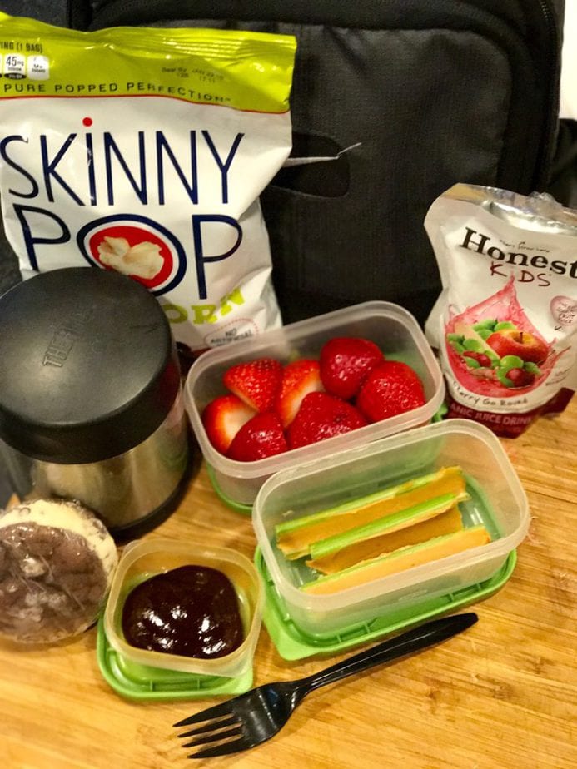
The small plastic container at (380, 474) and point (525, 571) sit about 92 mm from each other.
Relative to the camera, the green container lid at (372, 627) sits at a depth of 603 mm.
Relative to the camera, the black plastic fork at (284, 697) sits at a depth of 583 mm.
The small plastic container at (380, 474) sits 647 mm from the camera.
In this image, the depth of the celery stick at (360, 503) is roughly 620 mm.
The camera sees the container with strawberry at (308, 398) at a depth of 651 mm.
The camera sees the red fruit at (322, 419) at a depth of 639 mm.
